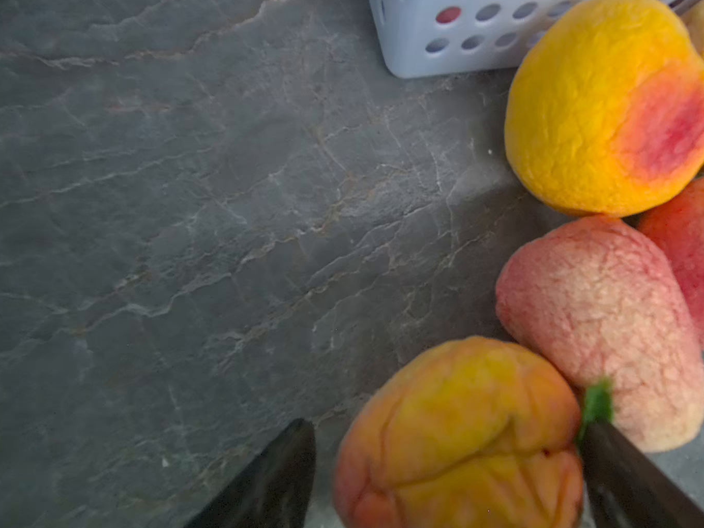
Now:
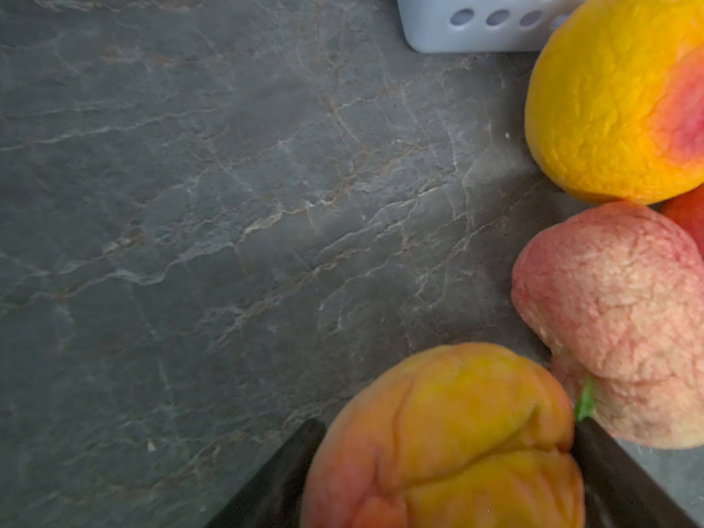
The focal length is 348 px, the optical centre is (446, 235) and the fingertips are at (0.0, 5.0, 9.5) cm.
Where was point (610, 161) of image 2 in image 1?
[580, 181]
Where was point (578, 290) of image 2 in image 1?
[552, 306]
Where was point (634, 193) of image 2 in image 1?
[608, 209]
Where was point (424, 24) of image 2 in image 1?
[401, 55]
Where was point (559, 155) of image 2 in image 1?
[534, 175]
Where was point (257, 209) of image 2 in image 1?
[251, 240]
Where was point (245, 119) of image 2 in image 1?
[237, 156]
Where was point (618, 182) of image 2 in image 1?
[590, 199]
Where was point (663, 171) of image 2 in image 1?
[631, 190]
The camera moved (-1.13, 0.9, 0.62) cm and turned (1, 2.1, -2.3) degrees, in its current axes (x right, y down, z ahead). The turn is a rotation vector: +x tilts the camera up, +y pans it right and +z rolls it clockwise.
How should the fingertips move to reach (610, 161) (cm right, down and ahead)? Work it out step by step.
Same point in image 1: (580, 181)
Lens distortion: small
Without the rotation = (580, 181) rotated by (-1, -2.1, 2.3) degrees = (567, 193)
Parallax in x = 567 - 610 = -43 px
Pixels from centre = 567 - 446 = 121 px
Depth = (focal length × move right - pixels from centre × move ahead) / parallax = (348 × (-1.13) - 121 × 0.62) / (-43) = (-393.24 - 75.02) / (-43) = -468.26 / (-43) = 10.9 cm
Right of the camera = (x - centre x) × depth / focal length = (610 - 446) × 10.9 / 348 = 5.1 cm
Down from the camera = (y - centre y) × depth / focal length = (161 - 235) × 10.9 / 348 = -2.3 cm
From the fingertips = (right, down, depth) - fingertips = (5.1, -2.3, 10.9) - (0.0, 5.0, 9.5) = (5.1, -7.3, 1.4) cm
Between the fingers? no
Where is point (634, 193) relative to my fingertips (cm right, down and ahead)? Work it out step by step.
Same point in image 1: (608, 209)
Lens distortion: small
Without the rotation = (608, 209) rotated by (-1, -2.1, 2.3) degrees = (593, 222)
Parallax in x = 593 - 634 = -41 px
Pixels from centre = 593 - 446 = 147 px
Depth = (focal length × move right - pixels from centre × move ahead) / parallax = (348 × (-1.13) - 147 × 0.62) / (-41) = (-393.24 - 91.14) / (-41) = -484.38 / (-41) = 11.8 cm
Right of the camera = (x - centre x) × depth / focal length = (634 - 446) × 11.8 / 348 = 6.4 cm
Down from the camera = (y - centre y) × depth / focal length = (193 - 235) × 11.8 / 348 = -1.4 cm
From the fingertips = (right, down, depth) - fingertips = (6.4, -1.4, 11.8) - (0.0, 5.0, 9.5) = (6.4, -6.4, 2.3) cm
Between the fingers? no
